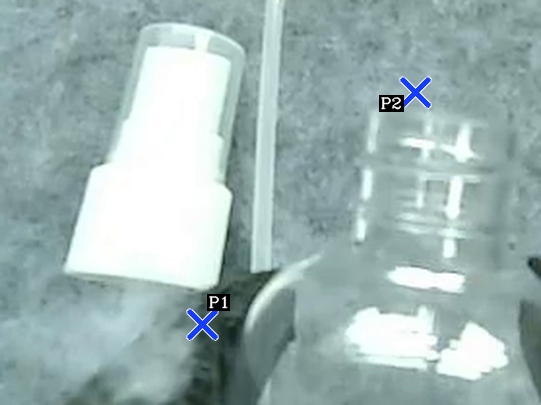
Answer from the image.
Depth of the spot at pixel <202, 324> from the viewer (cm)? 10.9
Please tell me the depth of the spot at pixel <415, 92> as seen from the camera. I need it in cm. 15.2
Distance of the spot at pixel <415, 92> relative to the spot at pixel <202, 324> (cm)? 6.4
